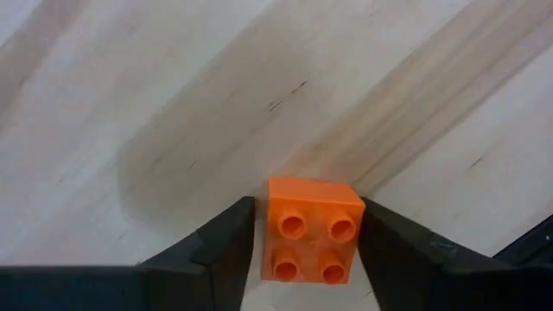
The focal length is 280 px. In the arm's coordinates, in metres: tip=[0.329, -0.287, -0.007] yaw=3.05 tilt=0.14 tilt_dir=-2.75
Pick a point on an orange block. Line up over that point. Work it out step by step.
Orange block: at (315, 206)
Where the gripper would land: (304, 207)
Gap right in the picture: about -0.002 m
Gap up in the picture: about 0.012 m
Picture right, in the arm's axes = (cos(yaw), sin(yaw)) = (cos(3.05), sin(3.05)) = (-0.996, 0.091)
Picture up, in the arm's axes = (-sin(yaw), cos(yaw)) = (-0.091, -0.996)
Move = gap right * picture right + gap up * picture up = -0.002 * (-0.996, 0.091) + 0.012 * (-0.091, -0.996) = (0.001, -0.012) m
Target = tip + move = (0.329, -0.287) + (0.001, -0.012) = (0.330, -0.299) m
Length of the move = sqrt(0.001^2 + (-0.012)^2) = 0.012 m
Lined up already (within 0.02 m)? 0.012 < 0.02, so yes
